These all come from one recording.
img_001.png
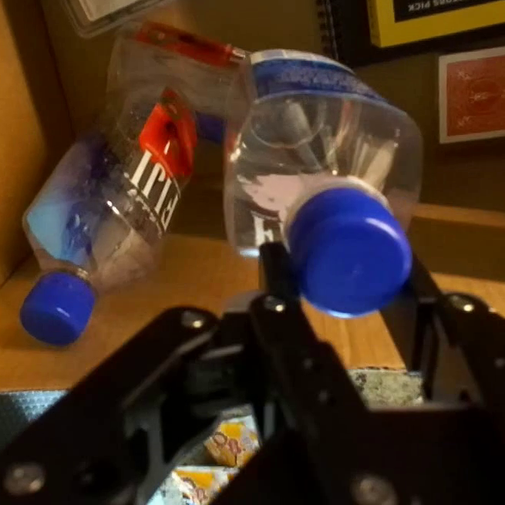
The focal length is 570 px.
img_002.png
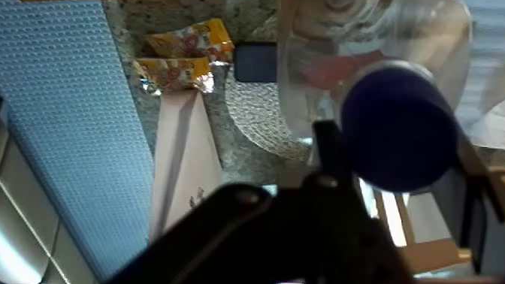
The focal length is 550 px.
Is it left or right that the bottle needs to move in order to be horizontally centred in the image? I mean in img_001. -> right
